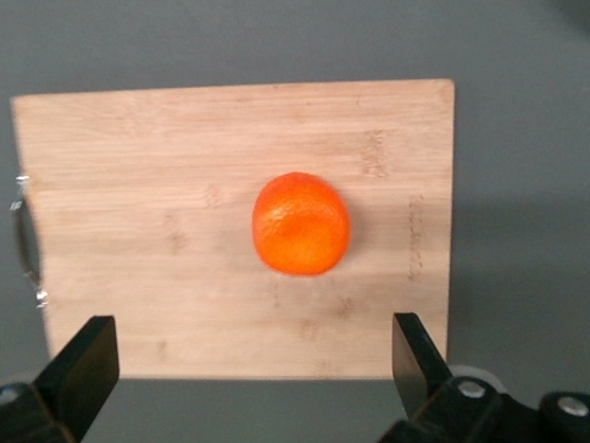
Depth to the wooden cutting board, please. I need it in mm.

The wooden cutting board sits about 367 mm away.

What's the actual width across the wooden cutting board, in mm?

329 mm or so.

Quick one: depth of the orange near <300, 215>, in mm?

306 mm.

